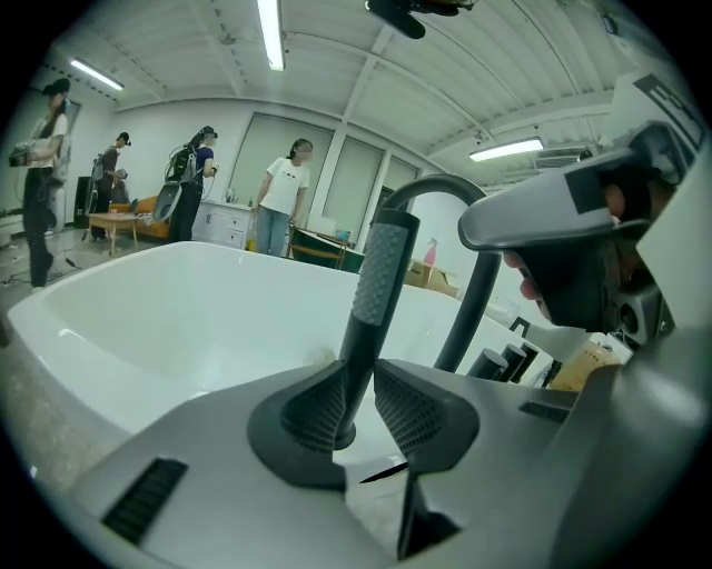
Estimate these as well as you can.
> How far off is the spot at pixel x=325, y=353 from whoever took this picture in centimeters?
75
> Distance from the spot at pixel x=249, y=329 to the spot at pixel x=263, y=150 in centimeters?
303
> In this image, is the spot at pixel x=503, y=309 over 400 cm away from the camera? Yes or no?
No
